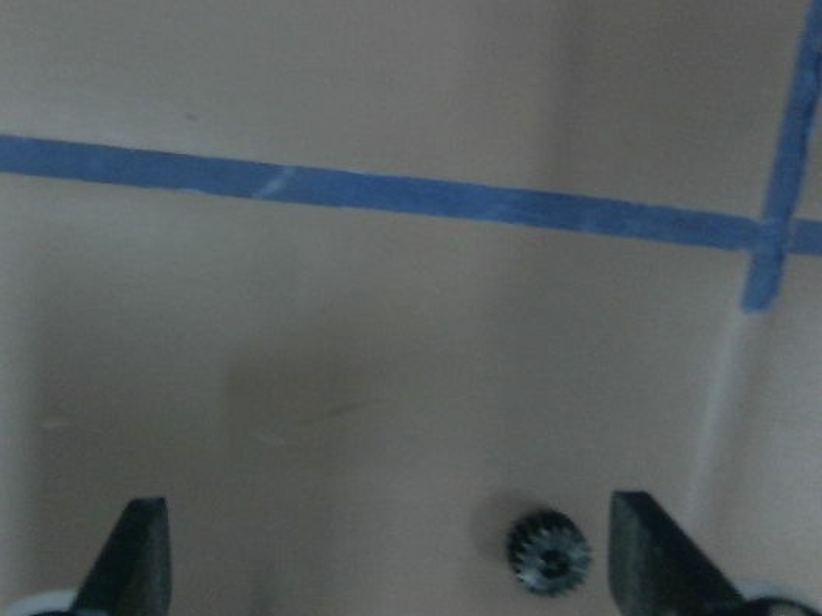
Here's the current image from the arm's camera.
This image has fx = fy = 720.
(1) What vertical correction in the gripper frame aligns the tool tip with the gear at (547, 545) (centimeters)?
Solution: Shift 2.9 centimeters down.
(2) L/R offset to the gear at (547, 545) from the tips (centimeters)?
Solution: 4.8 centimeters right.
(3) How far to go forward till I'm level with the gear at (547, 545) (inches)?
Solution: Still 1.5 inches.
